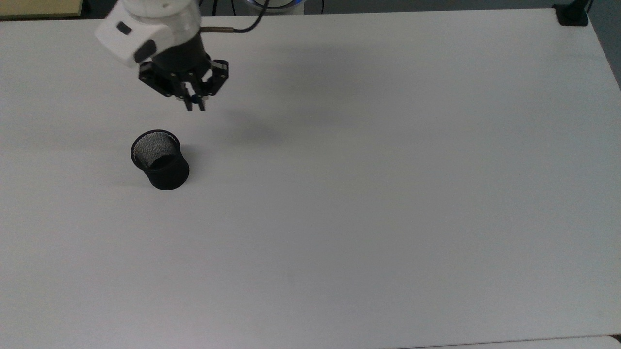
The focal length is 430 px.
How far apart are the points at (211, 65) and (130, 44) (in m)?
0.143
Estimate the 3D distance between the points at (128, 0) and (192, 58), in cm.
11.3
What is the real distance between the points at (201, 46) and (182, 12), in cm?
8.5
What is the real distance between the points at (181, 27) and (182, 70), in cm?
7.8
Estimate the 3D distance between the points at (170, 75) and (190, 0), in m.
0.142
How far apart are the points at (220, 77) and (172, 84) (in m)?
0.070
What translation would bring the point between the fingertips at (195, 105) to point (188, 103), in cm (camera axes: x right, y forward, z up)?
-0.7, -1.6, 0.1
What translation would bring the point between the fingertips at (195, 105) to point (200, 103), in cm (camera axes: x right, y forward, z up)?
1.4, -2.5, 0.1
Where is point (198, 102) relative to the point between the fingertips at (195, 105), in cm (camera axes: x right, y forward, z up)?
1.2, -2.7, 0.1
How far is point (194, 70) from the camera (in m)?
0.630
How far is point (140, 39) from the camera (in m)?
0.506
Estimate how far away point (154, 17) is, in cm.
50.0
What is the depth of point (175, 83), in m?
0.644
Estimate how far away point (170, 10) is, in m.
0.498
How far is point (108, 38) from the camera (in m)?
0.511
